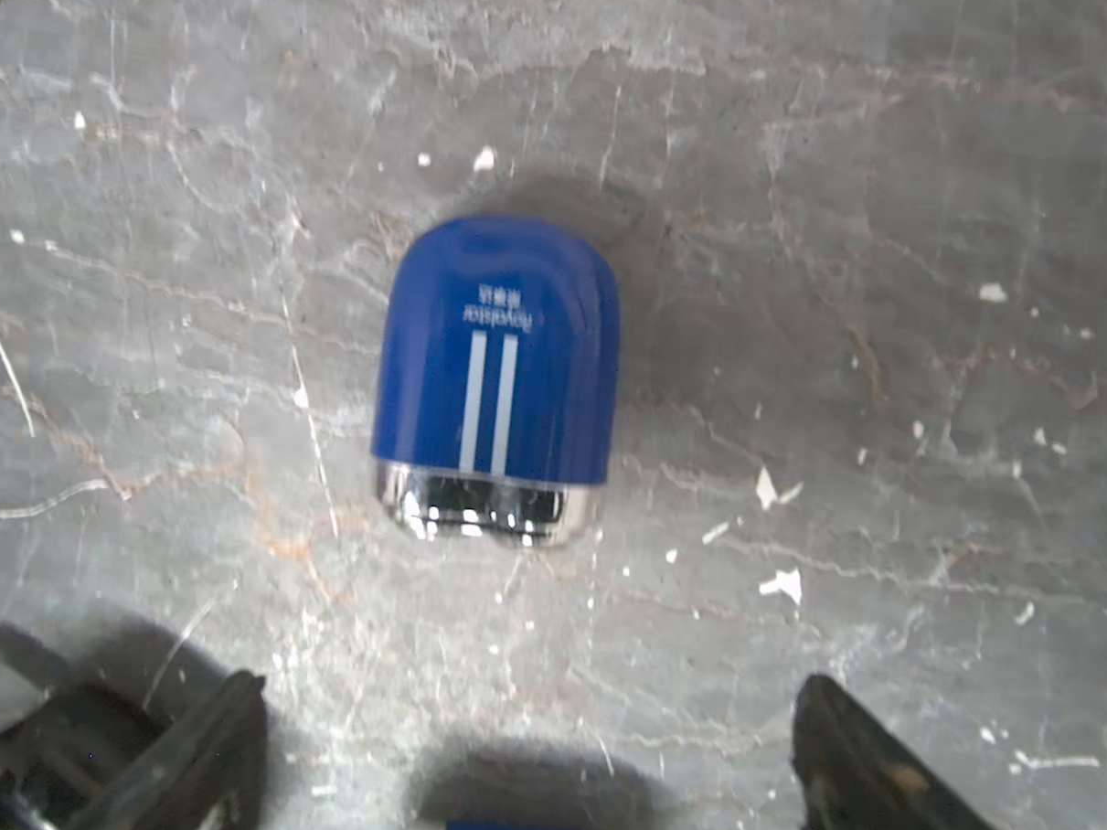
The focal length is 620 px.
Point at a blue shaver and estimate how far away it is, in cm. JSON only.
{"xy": [500, 346], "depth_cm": 13.3}
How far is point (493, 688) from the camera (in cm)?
17.0
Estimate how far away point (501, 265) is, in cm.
13.4
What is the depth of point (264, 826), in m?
0.17
